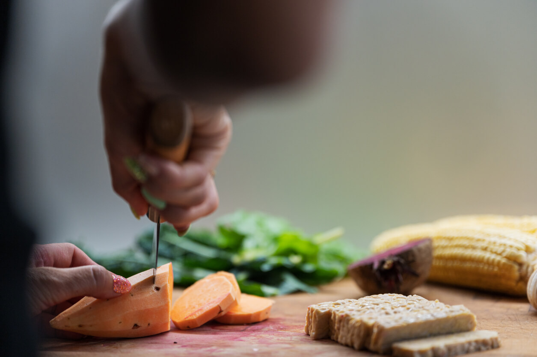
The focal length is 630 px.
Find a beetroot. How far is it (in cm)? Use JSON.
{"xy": [395, 269], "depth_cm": 57.2}
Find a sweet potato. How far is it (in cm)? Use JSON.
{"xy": [124, 309], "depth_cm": 41.9}
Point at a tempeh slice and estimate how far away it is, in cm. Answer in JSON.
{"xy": [385, 319], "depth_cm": 38.7}
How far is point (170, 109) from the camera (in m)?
0.355
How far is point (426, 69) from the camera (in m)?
0.844
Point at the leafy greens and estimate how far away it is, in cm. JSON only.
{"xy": [243, 255], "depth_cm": 72.5}
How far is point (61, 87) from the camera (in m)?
0.438
